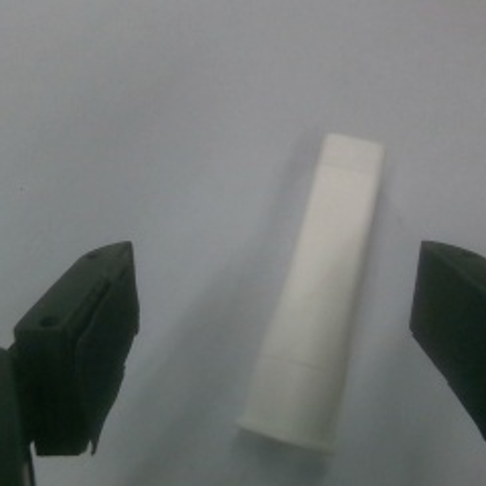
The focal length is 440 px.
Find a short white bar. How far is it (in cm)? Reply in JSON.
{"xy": [320, 294], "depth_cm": 11.7}
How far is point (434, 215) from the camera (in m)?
0.147
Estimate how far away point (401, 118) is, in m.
0.160
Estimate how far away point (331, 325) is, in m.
0.114
